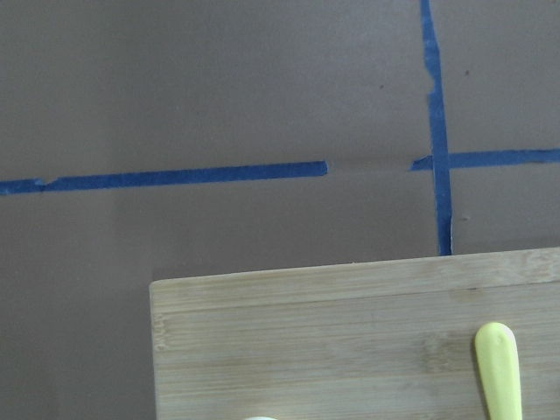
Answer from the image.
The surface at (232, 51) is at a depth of 277 millimeters.
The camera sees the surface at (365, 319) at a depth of 240 millimeters.
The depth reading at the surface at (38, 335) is 272 millimeters.
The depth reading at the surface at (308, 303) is 243 millimeters.
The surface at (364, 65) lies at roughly 269 millimeters from the camera.
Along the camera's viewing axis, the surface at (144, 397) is 263 millimeters out.
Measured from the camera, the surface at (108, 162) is 278 millimeters away.
